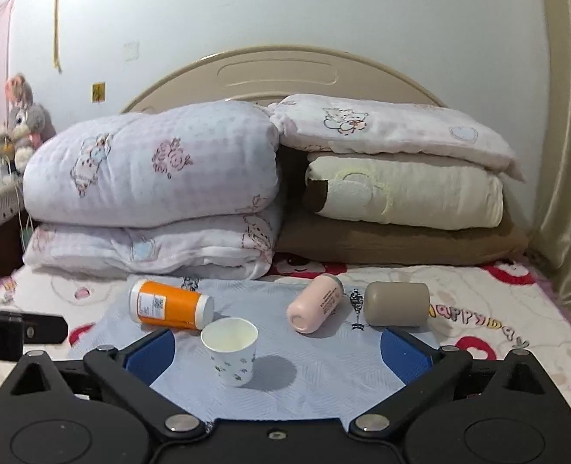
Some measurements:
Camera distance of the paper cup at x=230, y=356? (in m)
0.370 m

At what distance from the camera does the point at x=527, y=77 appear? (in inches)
34.9 in

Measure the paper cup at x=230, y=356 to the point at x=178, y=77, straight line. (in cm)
99.5 cm

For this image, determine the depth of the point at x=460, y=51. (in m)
0.900 m

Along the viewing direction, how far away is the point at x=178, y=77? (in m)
1.005 m

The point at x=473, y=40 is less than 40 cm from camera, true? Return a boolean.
false

